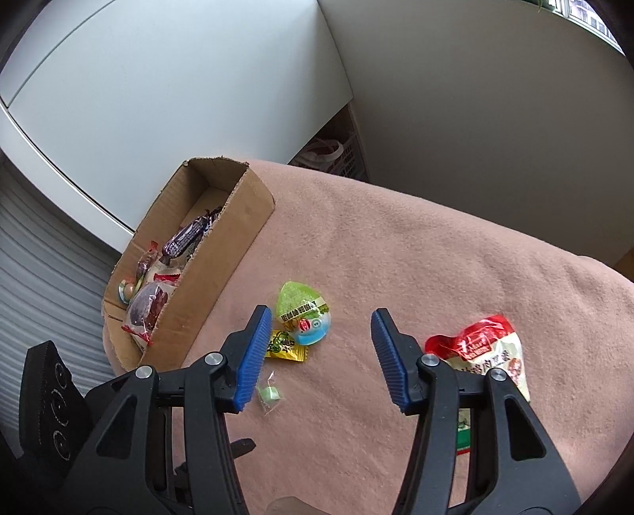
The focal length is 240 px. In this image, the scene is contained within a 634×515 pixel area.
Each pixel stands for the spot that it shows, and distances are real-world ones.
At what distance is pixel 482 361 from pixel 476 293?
0.180ft

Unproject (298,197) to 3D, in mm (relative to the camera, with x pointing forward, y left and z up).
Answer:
(268, 21, 59)

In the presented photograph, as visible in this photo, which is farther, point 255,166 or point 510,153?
point 510,153

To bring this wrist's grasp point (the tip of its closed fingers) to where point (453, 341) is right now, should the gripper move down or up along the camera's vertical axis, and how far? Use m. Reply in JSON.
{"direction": "down", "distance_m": 0.025}

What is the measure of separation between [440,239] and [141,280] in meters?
0.337

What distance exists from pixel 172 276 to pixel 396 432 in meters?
0.241

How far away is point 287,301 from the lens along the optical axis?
185 millimetres

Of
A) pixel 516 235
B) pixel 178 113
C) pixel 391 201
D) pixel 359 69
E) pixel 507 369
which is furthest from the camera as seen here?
pixel 359 69

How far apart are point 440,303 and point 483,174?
1.837ft

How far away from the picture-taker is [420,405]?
0.198 ft

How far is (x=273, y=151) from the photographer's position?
0.490 m

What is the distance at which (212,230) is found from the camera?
0.662 feet

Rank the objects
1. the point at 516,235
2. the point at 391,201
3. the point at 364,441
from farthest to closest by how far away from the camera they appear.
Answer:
the point at 391,201, the point at 516,235, the point at 364,441

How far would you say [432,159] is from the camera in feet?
2.016

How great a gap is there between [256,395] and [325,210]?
190 mm

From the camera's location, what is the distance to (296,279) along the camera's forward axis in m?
0.219

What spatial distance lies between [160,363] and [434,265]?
27.2 centimetres

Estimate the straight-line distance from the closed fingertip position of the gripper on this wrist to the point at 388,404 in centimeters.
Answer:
8.9

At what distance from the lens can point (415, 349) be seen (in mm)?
82

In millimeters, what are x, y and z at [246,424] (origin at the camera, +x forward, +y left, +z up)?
(170, 64, -155)

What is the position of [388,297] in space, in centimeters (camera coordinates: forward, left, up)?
(18.3, -5.5, -3.6)

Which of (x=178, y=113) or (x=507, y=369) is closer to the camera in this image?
(x=507, y=369)

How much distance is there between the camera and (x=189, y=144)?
1.121 feet

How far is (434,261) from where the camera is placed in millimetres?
181

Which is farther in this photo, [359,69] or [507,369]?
[359,69]

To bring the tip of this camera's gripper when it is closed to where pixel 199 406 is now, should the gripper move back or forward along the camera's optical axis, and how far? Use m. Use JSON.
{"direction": "back", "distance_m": 0.078}

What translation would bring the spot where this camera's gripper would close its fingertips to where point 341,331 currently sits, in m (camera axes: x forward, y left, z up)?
(0.054, -0.017, -0.027)
